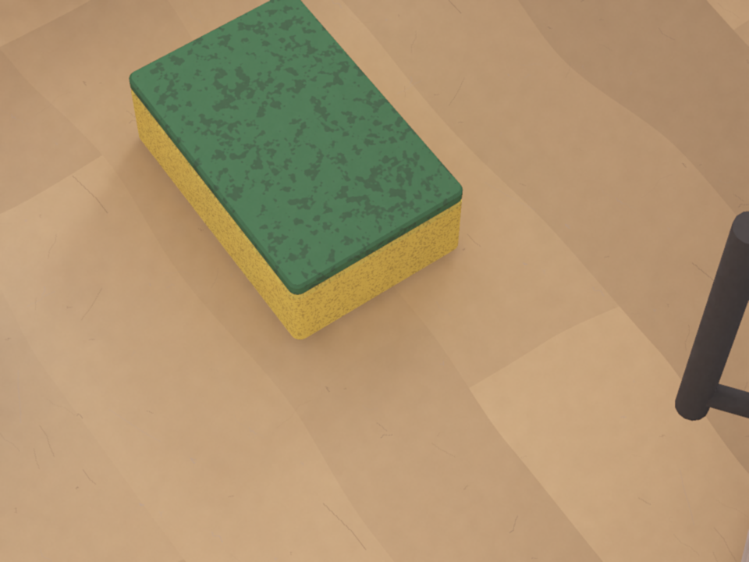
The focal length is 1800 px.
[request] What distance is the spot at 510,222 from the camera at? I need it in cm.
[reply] 66.6 centimeters
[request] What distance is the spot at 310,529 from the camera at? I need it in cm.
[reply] 60.2 centimeters
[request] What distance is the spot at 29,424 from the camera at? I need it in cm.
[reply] 62.1 centimeters
